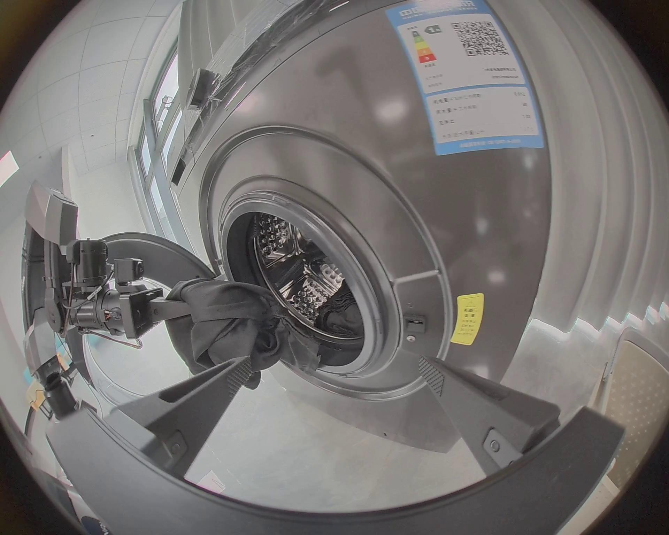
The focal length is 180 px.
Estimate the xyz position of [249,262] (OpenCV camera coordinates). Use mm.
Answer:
(-180, -11, 361)

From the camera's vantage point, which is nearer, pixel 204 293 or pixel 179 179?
pixel 204 293

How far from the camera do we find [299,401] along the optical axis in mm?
544

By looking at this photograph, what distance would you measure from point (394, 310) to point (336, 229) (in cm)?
9.3

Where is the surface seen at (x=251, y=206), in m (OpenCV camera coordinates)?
(-0.098, -0.071, 0.197)

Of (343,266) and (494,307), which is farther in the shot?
(343,266)

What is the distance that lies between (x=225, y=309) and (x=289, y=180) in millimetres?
153

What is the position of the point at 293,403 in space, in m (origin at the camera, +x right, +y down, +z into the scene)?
(-0.145, 0.485, 0.541)

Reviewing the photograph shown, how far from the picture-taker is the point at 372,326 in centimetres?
18.7

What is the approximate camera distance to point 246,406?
0.549 meters

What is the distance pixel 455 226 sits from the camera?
0.100 meters

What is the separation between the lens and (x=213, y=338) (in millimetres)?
166

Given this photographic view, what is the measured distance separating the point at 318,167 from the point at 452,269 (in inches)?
4.97

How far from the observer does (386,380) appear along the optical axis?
0.226 metres

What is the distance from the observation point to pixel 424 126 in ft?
0.265

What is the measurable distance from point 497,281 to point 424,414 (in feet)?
0.821

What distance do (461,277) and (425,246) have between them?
34mm

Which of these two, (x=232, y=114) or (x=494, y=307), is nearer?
(x=494, y=307)

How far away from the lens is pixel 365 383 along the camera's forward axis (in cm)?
26.3

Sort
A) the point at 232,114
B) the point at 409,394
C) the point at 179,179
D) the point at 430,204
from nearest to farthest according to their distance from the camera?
1. the point at 430,204
2. the point at 232,114
3. the point at 409,394
4. the point at 179,179

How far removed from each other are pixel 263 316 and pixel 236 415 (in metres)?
0.657

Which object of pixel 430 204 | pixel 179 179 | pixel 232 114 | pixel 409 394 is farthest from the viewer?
pixel 179 179

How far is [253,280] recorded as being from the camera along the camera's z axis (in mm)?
376
